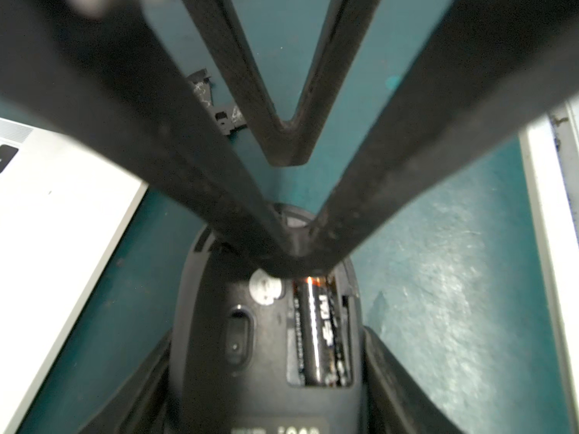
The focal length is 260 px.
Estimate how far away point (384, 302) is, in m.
0.100
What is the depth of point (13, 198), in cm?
14.2
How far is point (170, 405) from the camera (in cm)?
6.4
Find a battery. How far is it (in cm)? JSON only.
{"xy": [321, 356], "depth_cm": 6.5}
